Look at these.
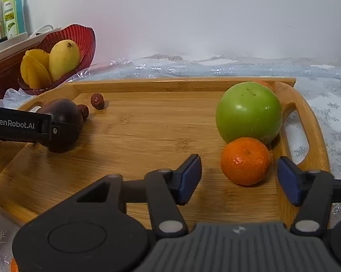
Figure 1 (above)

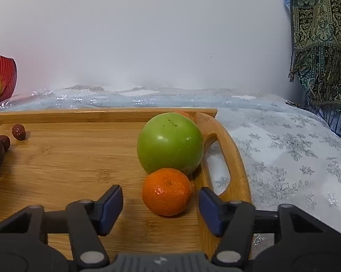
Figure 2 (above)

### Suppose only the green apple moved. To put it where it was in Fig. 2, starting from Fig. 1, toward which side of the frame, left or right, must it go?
left

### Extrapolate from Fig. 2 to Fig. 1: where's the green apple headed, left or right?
right

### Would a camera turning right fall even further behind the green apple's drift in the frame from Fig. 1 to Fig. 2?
yes

